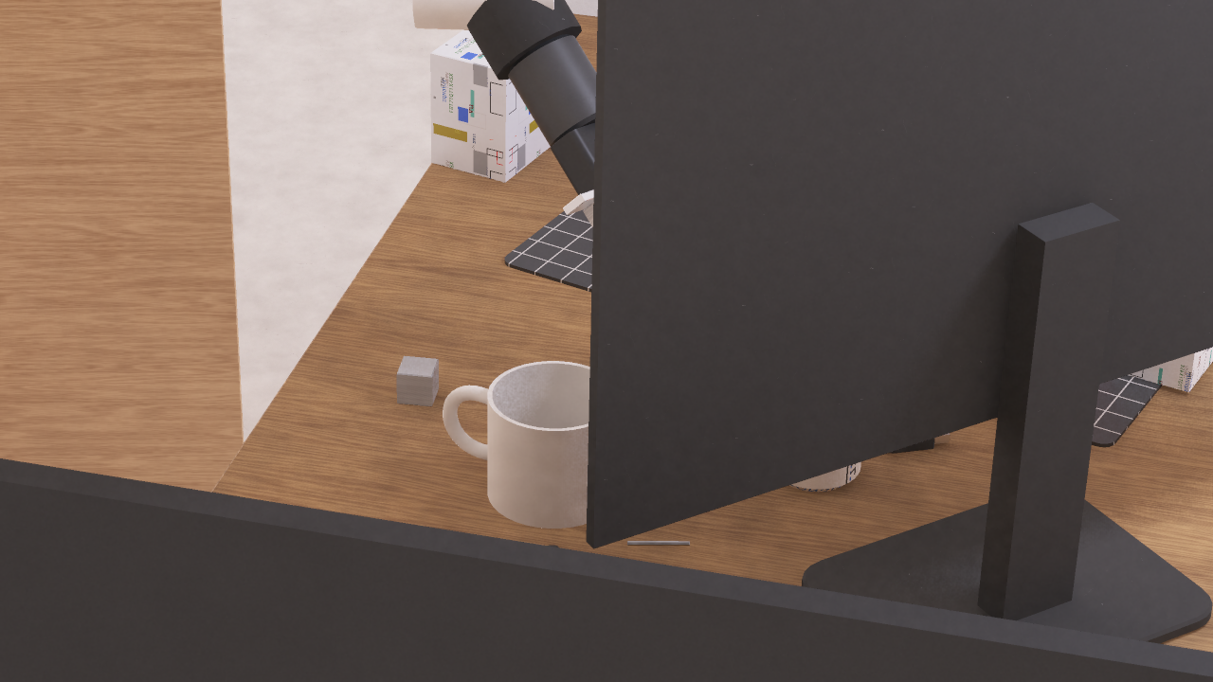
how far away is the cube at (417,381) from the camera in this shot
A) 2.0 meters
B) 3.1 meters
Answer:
A
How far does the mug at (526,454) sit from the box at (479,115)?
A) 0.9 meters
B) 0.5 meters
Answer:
B
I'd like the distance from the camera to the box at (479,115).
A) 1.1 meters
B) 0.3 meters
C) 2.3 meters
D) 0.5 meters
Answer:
C
